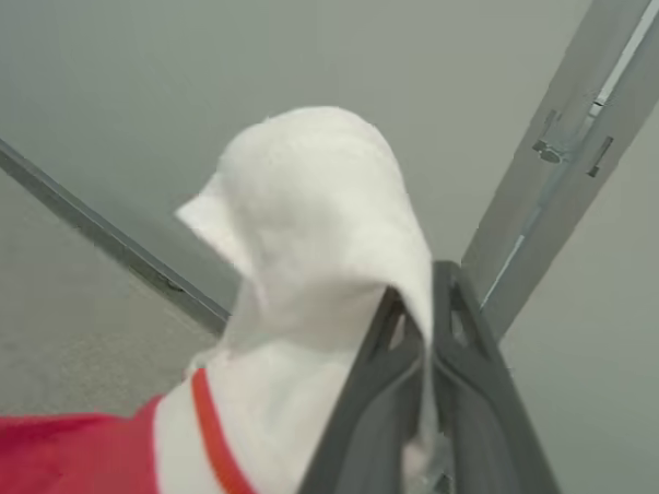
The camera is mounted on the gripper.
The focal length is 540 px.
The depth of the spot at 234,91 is 58.1 cm.
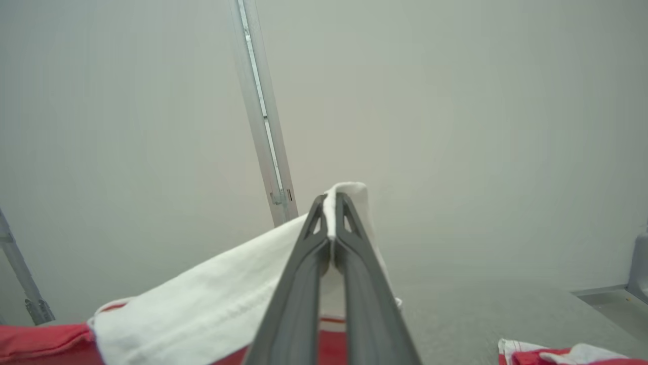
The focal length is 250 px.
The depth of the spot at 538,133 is 60.4 cm.
